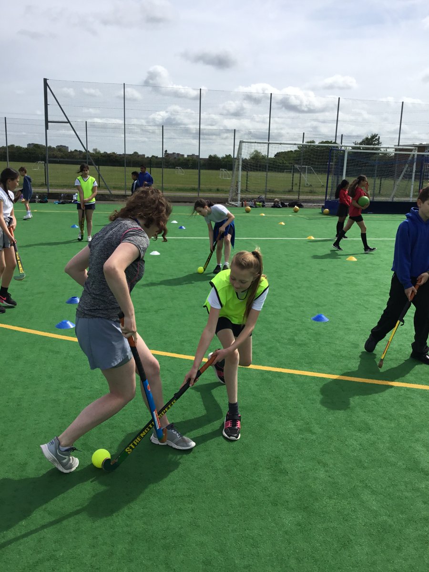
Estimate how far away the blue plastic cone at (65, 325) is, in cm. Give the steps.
Edge pixels: (56, 324), (74, 324)
Actual size ≈ 24.0 cm
Size in pixels = 74 − 56 = 18 px
Focal length ≈ 450 px
Distance from the camera = focal length × actual size / size in pixels = 450 × 24.0 / 18 = 600.0 cm
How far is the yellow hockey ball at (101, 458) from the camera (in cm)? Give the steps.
Edge pixels: (107, 450), (93, 465)
Actual size ≈ 14.5 cm
Size in pixels = √((107 − 93)² + (465 − 450)²) = 21 px
Distance from the camera = focal length × actual size / size in pixels = 450 × 14.5 / 21 = 310.7 cm
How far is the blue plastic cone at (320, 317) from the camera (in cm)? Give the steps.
Edge pixels: (311, 318), (328, 319)
Actual size ≈ 23.9 cm
Size in pixels = √((328 − 311)² + (319 − 318)²) = 17 px
Distance from the camera = focal length × actual size / size in pixels = 450 × 23.9 / 17 = 632.6 cm
